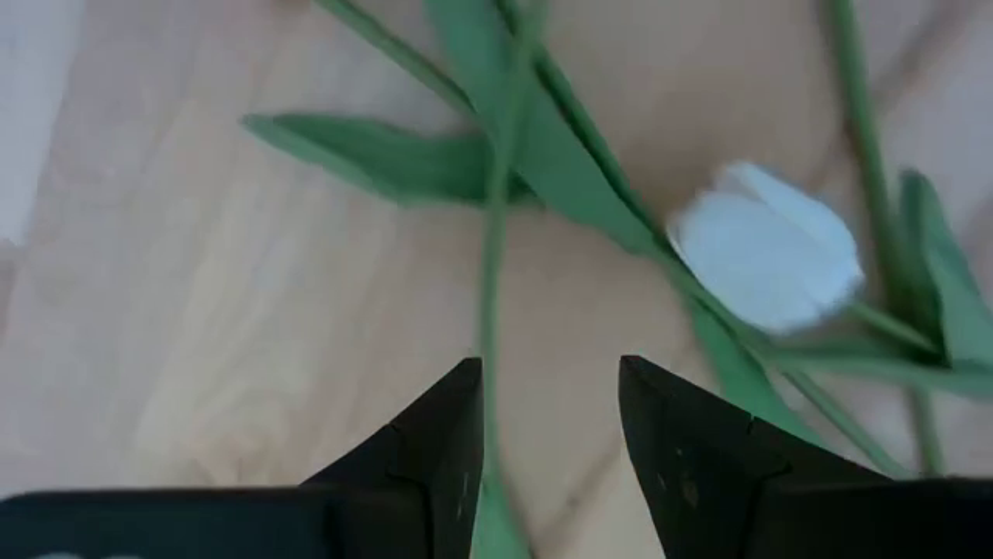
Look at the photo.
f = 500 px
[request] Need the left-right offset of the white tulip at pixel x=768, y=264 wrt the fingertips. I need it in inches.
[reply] I'd say 2.1 in right.
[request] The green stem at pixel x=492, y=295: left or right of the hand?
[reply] The answer is left.
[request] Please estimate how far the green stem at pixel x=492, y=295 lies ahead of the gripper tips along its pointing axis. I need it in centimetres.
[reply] 4.3 cm forward.
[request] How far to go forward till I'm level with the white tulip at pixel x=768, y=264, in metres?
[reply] Roughly 0.017 m ahead of the tips.
